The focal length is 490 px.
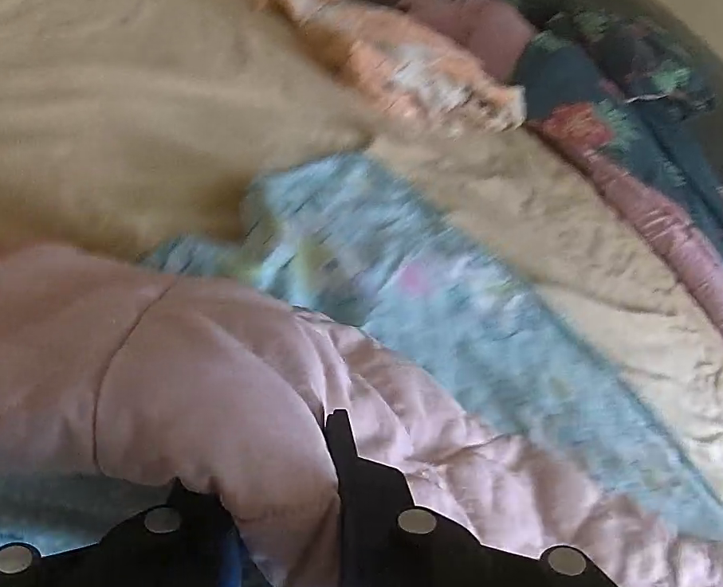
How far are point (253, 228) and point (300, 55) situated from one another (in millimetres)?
414

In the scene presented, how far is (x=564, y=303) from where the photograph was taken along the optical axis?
1.578 ft

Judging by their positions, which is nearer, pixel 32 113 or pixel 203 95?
pixel 32 113

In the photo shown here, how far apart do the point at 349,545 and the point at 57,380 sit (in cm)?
6.9

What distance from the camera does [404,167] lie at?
0.498 m

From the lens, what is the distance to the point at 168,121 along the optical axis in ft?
1.144

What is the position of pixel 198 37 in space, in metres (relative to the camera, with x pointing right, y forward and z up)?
(-0.179, 0.495, 0.302)

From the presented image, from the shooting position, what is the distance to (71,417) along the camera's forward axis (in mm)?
85

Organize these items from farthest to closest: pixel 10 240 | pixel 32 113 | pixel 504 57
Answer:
pixel 504 57 → pixel 32 113 → pixel 10 240

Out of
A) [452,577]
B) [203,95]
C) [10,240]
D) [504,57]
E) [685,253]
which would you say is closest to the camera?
[452,577]

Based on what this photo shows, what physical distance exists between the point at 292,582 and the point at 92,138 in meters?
0.318

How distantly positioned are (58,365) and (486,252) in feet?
1.365

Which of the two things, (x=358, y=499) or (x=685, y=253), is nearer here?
(x=358, y=499)

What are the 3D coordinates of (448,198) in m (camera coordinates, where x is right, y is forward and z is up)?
(0.092, 0.504, 0.099)

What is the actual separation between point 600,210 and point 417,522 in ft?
3.070

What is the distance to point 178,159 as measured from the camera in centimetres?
32.2

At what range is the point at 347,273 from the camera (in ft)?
0.977

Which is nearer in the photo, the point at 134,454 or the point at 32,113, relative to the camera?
the point at 134,454

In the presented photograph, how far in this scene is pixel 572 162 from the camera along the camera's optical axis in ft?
3.212

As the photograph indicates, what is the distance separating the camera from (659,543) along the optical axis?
252 millimetres

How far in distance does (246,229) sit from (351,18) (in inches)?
23.67

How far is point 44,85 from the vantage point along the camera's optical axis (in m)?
0.304

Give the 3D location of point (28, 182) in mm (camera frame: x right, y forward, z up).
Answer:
(-195, 237, 69)
